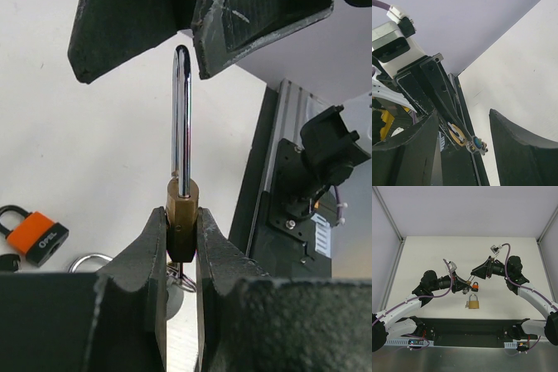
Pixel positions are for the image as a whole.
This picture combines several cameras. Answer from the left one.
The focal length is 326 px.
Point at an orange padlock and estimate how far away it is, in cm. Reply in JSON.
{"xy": [37, 231], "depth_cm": 32.5}
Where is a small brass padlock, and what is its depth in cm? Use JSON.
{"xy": [184, 204], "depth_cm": 12.5}
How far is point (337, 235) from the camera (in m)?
0.529
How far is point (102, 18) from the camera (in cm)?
13.1
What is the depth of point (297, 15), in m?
0.132
